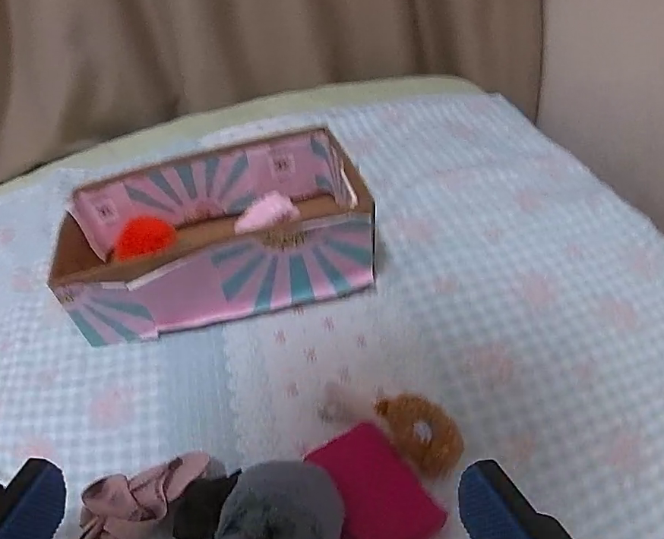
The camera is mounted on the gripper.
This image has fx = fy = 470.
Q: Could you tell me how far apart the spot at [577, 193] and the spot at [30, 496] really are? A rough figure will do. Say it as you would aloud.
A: Sixty-one centimetres.
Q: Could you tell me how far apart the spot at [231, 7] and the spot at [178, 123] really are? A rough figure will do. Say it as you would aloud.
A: Twenty-five centimetres.
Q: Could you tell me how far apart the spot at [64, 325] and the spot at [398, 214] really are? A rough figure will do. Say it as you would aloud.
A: Thirty-nine centimetres.
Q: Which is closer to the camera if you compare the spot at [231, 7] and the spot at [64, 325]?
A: The spot at [64, 325].
